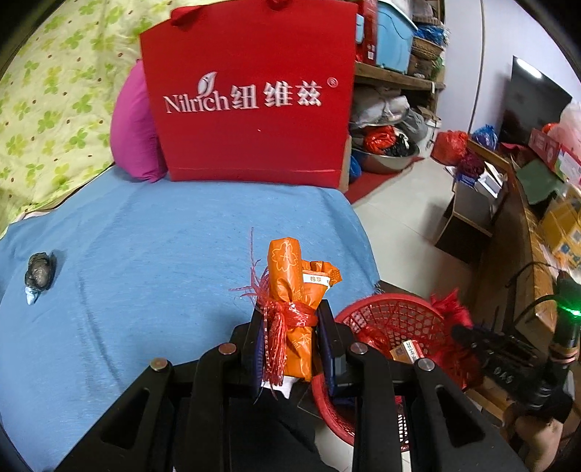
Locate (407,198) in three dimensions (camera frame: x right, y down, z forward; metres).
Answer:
(0.661, -0.218, 1.134)

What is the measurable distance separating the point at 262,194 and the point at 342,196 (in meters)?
0.146

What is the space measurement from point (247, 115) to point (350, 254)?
257mm

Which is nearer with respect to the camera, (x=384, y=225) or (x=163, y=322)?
(x=163, y=322)

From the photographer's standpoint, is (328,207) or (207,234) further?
(328,207)

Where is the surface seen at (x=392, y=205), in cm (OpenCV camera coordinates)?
(52.9, -16.4, 108.2)

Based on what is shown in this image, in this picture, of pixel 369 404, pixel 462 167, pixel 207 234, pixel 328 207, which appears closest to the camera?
pixel 369 404

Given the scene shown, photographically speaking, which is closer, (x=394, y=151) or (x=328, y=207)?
(x=328, y=207)

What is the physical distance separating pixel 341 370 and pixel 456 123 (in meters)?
2.440

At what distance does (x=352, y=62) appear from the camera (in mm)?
237

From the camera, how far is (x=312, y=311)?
10.1 cm

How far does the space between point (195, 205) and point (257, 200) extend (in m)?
0.111

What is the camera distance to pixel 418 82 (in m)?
0.896

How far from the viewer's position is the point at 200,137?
1.094ft

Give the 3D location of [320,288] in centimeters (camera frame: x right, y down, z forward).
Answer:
(1.6, 2.8, 11.5)

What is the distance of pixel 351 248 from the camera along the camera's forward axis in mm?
333

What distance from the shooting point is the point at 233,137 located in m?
0.329

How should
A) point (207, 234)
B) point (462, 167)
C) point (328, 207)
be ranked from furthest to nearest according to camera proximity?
point (462, 167) > point (328, 207) > point (207, 234)

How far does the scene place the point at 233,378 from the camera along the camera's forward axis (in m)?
0.063

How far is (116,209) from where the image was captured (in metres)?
0.363

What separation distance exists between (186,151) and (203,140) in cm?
5.0

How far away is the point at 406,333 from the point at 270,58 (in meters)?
0.485

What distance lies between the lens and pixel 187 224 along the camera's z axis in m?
0.332
